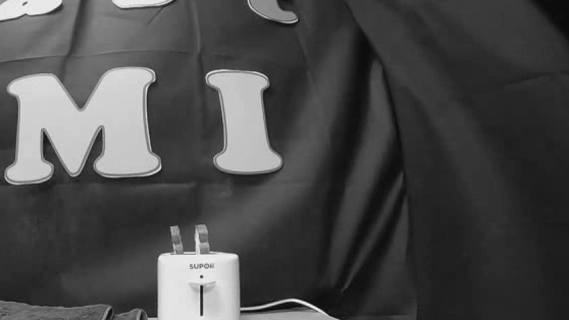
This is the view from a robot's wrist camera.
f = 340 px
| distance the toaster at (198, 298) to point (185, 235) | 0.295 m |
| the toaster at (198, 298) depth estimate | 0.417 m |
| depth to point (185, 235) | 0.690 m |
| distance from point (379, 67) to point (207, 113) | 0.618 m |
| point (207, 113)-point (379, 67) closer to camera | point (207, 113) |
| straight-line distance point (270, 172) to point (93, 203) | 0.420 m |
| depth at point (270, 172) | 0.789 m |
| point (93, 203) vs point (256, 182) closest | point (93, 203) |
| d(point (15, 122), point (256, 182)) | 0.603 m |
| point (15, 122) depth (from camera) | 0.584 m |
